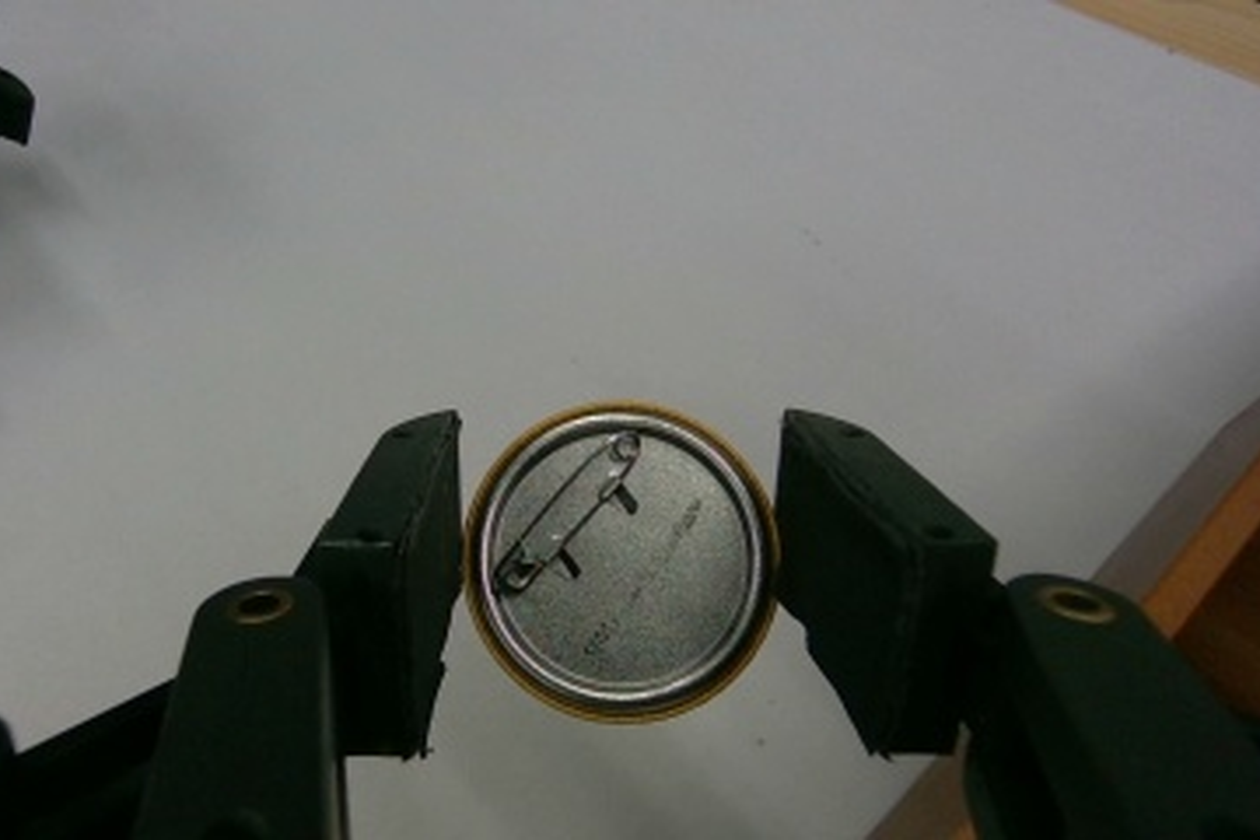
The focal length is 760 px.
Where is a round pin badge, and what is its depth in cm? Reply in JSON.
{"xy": [621, 565], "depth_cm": 8.7}
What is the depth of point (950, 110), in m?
0.284
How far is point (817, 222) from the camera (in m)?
0.258
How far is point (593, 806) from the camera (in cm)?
16.6
